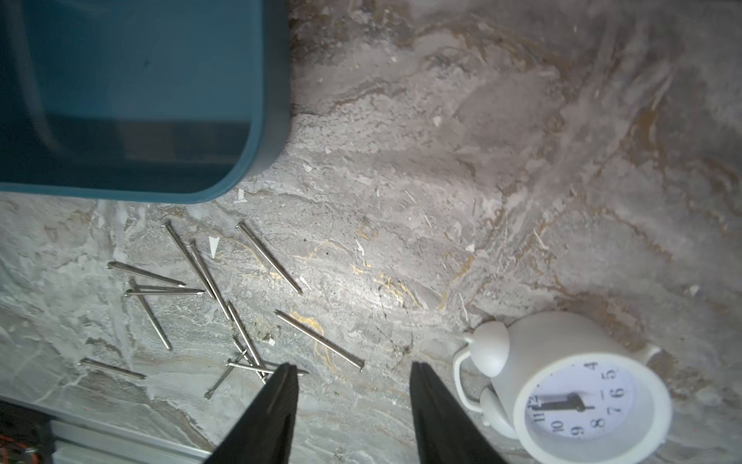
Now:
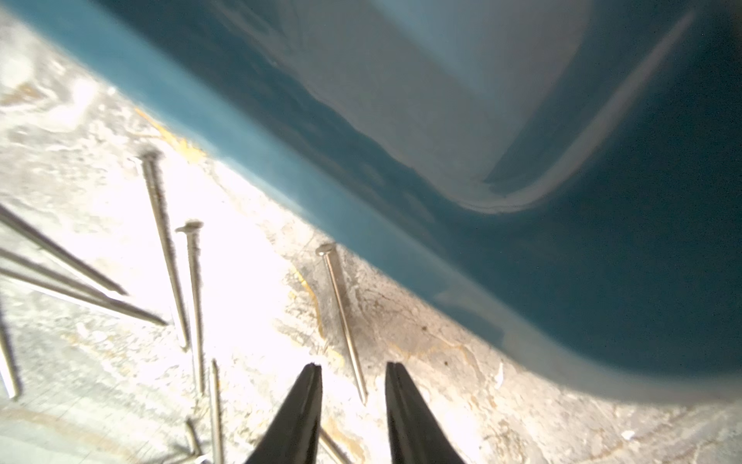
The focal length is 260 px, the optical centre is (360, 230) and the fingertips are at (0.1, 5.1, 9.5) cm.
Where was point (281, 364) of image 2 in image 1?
[255, 289]
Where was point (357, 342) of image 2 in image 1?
[279, 262]
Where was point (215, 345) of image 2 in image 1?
[225, 292]
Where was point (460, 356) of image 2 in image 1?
[332, 246]
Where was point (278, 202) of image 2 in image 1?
[215, 214]
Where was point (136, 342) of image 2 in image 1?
[198, 305]
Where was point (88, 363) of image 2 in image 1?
[187, 323]
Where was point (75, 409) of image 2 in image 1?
[192, 348]
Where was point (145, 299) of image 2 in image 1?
[192, 283]
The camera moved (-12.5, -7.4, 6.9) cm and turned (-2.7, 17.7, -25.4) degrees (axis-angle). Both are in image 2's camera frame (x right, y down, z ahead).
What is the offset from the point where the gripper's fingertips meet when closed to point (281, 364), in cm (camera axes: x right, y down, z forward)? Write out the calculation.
Same point in image 1: (255, 289)
Lens distortion: small
Without the rotation = (255, 289) rotated by (2.7, -17.7, 25.4) degrees = (131, 207)
Disparity in y = 207 - 364 = -157 px
Pixels from centre = 207 - 230 = -23 px
Depth = (focal length * move down - pixels from centre * move ahead) / disparity = (260 * (-7.4) - (-23) * 6.9) / (-157) = (-1924 - (-158.7)) / (-157) = -1765.3 / (-157) = 11.2 cm
Right of the camera ≈ -3.4 cm
Down from the camera ≈ 5.4 cm
Offset = (right, down, depth) - fingertips = (-3.4, 5.4, 11.2) - (0.1, 5.1, 9.5) = (-3.5, 0.3, 1.7) cm
Between the fingers? maybe
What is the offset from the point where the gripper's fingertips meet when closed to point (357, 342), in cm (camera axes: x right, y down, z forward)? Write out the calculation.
Same point in image 1: (279, 262)
Lens distortion: small
Without the rotation = (279, 262) rotated by (2.7, -17.7, 25.4) degrees = (176, 191)
Disparity in x = 176 - 357 = -181 px
Pixels from centre = 176 - 360 = -184 px
Depth = (focal length * move right - pixels from centre * move ahead) / disparity = (260 * (-12.5) - (-184) * 6.9) / (-181) = (-3250 - (-1269.6)) / (-181) = -1980.4 / (-181) = 10.9 cm
Right of the camera ≈ -0.1 cm
Down from the camera ≈ 4.4 cm
Offset = (right, down, depth) - fingertips = (-0.1, 4.4, 10.9) - (0.1, 5.1, 9.5) = (-0.2, -0.7, 1.4) cm
Between the fingers? no
